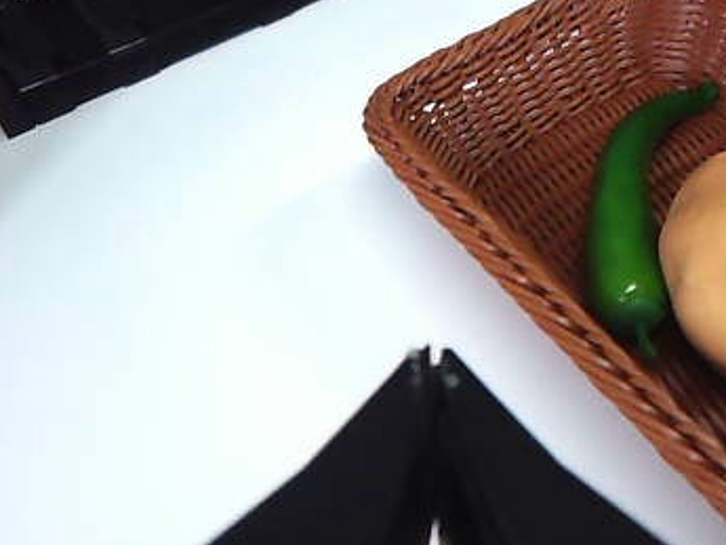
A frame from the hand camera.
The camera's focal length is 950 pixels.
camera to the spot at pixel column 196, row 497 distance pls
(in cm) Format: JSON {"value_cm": 39.6}
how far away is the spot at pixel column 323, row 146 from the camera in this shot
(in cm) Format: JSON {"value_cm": 52.0}
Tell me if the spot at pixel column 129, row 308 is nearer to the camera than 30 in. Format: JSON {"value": true}
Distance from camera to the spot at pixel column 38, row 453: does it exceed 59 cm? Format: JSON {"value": false}
